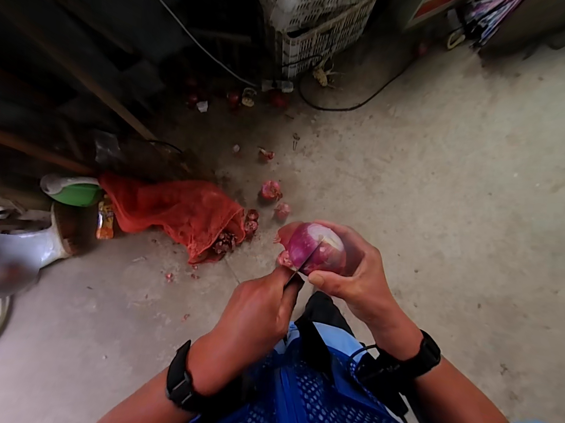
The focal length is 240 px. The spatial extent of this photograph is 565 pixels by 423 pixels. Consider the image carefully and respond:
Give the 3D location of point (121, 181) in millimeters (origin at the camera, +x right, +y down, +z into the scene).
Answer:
(-766, -144, 1163)

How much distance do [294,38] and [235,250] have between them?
3.419 feet

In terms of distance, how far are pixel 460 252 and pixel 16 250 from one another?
231.1cm

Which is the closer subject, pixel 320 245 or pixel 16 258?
pixel 320 245

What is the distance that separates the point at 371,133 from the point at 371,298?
1.266 metres

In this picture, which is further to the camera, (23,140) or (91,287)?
(91,287)

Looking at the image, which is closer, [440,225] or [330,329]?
[330,329]

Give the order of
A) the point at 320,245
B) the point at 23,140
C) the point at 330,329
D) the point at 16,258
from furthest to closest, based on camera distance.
the point at 16,258, the point at 23,140, the point at 330,329, the point at 320,245

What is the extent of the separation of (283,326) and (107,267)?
1339 millimetres

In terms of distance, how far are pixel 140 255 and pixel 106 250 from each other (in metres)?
0.174

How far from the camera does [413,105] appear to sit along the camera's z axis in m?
1.385

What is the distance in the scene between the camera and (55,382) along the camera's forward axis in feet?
3.968

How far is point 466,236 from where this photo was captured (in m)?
1.372

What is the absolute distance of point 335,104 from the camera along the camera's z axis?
1.374 metres

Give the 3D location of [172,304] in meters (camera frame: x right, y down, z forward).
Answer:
(-0.552, 0.472, 1.234)

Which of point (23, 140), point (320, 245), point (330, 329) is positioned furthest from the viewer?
point (23, 140)

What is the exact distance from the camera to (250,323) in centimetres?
26.8

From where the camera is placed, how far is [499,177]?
139.2 cm

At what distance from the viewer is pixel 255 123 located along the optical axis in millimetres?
1355

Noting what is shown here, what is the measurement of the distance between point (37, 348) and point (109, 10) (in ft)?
5.277

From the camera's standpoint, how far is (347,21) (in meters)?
1.193

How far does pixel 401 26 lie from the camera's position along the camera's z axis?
1.340 m

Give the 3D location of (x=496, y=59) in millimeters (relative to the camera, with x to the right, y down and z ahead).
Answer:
(1209, -856, 1378)
